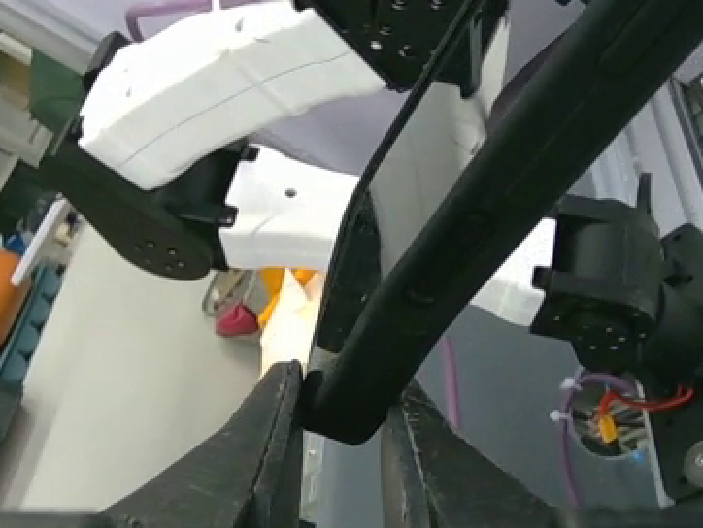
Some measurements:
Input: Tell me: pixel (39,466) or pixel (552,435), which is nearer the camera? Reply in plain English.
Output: Checking pixel (39,466) against pixel (552,435), the one with less depth is pixel (552,435).
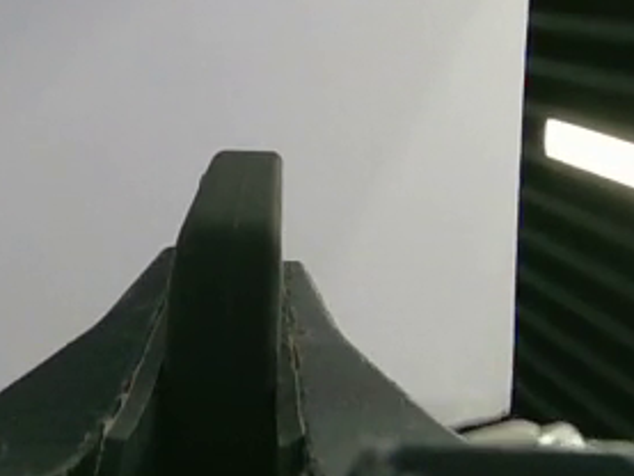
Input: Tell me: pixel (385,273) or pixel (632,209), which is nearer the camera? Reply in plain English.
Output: Checking pixel (385,273) against pixel (632,209), the one with less depth is pixel (385,273).
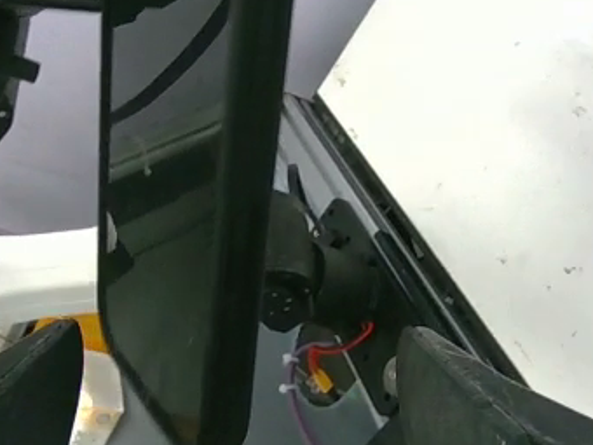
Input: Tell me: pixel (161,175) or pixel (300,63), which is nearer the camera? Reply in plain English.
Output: Checking pixel (161,175) against pixel (300,63), the one with less depth is pixel (161,175).
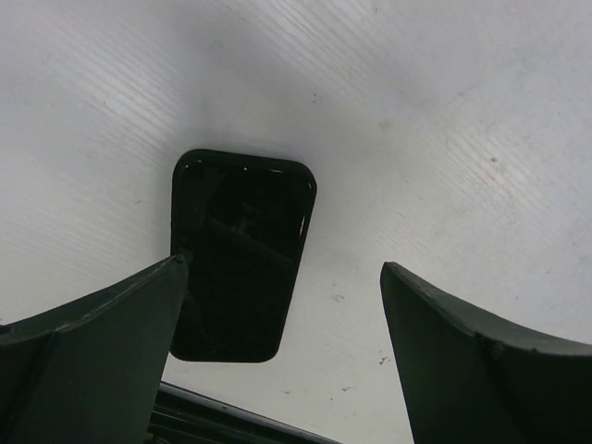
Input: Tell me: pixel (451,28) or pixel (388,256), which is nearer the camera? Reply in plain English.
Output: Checking pixel (451,28) against pixel (388,256), the one with less depth is pixel (451,28).
